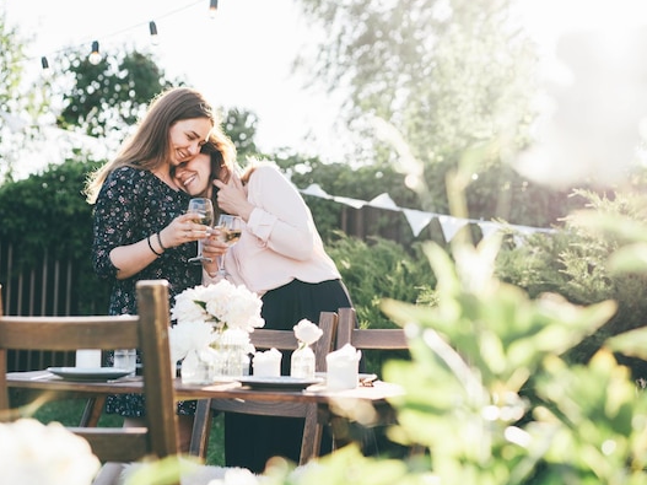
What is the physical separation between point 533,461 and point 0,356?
114 cm

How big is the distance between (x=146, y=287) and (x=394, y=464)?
95 centimetres

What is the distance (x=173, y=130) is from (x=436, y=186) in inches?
156

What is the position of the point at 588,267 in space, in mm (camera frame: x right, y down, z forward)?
(1021, 95, 3620)

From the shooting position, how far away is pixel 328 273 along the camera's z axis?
3.05m

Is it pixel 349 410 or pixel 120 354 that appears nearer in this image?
pixel 349 410

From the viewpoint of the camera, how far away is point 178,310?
242 centimetres

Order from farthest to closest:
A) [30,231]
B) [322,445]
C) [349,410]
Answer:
[30,231]
[322,445]
[349,410]

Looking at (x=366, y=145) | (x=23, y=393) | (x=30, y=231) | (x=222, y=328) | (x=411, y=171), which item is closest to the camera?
(x=411, y=171)

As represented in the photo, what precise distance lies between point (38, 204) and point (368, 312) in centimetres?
338

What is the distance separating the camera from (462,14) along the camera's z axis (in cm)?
1618

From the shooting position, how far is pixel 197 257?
2795 millimetres

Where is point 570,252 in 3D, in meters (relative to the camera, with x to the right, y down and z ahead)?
(0.89, 0.04, 3.40)

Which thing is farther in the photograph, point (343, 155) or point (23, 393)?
point (343, 155)

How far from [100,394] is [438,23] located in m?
14.6

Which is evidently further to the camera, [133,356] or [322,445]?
[322,445]

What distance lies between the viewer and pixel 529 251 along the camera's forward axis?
3749 millimetres

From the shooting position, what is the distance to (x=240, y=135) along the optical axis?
1631cm

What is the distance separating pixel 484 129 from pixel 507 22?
5819mm

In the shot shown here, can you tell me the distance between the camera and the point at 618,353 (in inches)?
118

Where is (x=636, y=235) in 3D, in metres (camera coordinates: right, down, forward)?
(0.14, 0.00, 0.41)

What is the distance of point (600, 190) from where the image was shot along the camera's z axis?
6.27 meters

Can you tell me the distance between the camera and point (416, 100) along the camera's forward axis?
50.9ft
